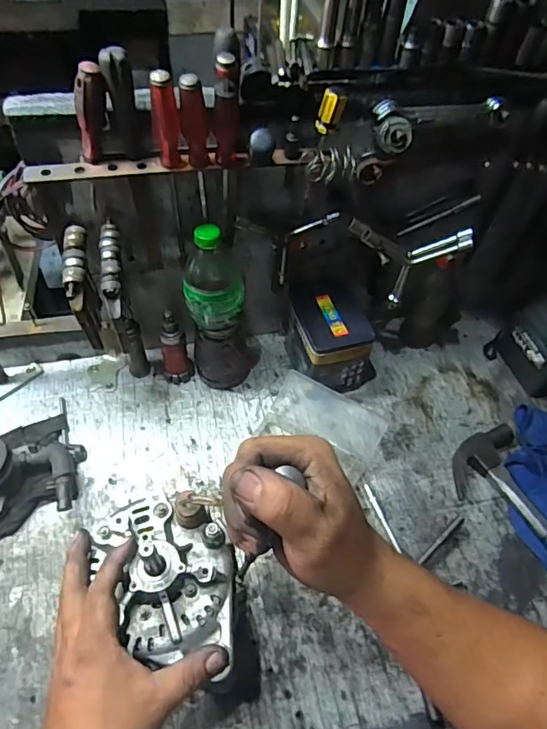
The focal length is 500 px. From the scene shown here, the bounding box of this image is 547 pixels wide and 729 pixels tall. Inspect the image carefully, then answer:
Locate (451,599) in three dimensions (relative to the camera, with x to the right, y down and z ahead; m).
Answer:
(0.117, 0.154, 0.327)

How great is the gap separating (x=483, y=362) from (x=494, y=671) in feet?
1.95

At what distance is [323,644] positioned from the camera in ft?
1.90

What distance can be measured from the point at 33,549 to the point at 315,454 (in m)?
0.49

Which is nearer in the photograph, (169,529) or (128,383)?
(169,529)

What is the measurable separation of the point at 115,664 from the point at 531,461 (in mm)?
586

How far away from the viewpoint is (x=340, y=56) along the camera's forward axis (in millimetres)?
511

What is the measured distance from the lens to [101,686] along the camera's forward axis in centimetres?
36.7

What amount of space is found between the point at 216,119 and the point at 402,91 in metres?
0.21

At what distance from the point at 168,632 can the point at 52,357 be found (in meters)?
0.53

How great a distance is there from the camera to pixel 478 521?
676 millimetres

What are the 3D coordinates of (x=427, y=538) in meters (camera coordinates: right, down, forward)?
(0.204, 0.229, 0.659)

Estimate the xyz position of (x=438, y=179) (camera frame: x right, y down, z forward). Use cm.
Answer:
(21.4, -23.9, 64.7)

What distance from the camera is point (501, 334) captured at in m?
0.84

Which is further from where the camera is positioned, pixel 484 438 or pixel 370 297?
pixel 370 297

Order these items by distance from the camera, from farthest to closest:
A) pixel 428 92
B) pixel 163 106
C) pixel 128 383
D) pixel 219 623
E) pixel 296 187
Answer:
pixel 128 383
pixel 296 187
pixel 428 92
pixel 163 106
pixel 219 623

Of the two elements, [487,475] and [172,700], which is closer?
[172,700]

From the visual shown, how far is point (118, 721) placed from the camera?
1.179ft

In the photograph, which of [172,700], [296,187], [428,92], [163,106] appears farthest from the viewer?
[296,187]

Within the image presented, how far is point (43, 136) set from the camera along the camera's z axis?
521 millimetres

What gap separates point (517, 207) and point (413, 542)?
481 millimetres

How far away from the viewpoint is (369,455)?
72.5cm

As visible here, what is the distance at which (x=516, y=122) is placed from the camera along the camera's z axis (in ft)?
1.94
